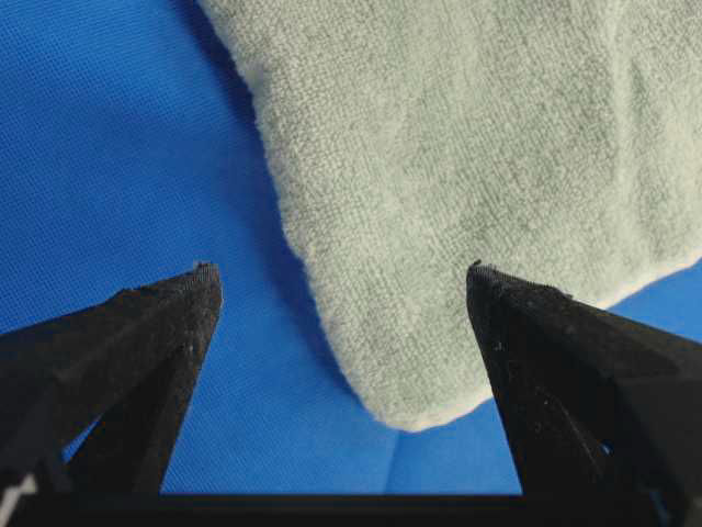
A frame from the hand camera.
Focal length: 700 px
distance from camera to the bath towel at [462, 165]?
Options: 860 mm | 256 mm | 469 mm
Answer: 256 mm
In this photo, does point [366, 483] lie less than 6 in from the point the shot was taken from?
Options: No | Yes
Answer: No
